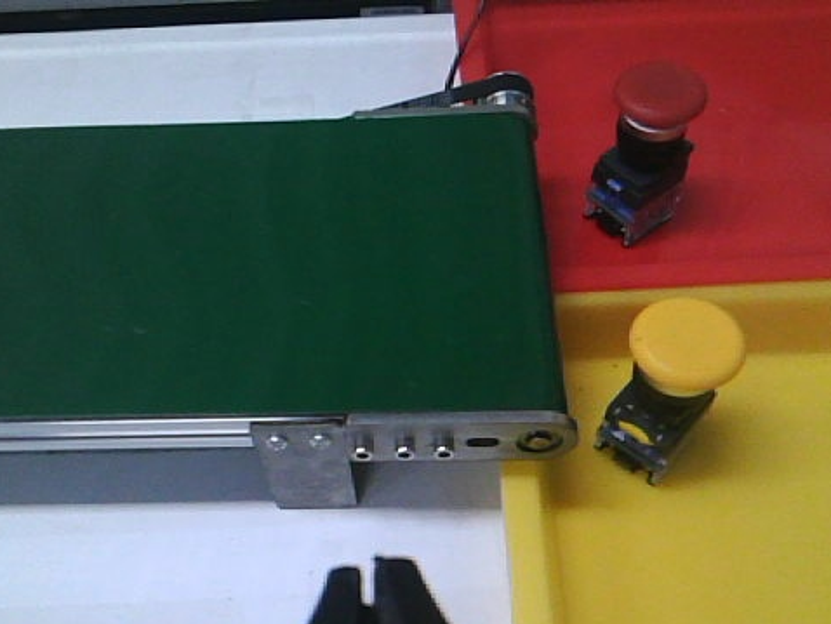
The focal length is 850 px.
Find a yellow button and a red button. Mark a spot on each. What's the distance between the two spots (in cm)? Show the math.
Yellow button: at (685, 339), depth ≈ 29.5 cm
Red button: at (661, 94), depth ≈ 36.1 cm
Offset across the image ≈ 10.8 cm
Depth offset = 36.1 - 29.5 = 6.6 cm
Total distance = sqrt(offset across the image^2 + depth offset^2) = sqrt(10.8^2 + 6.6^2) = 12.7 cm
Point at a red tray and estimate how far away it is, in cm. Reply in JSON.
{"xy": [809, 164], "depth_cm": 44.0}
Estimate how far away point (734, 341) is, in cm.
29.4
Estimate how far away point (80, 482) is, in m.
0.368
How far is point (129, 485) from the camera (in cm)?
36.6
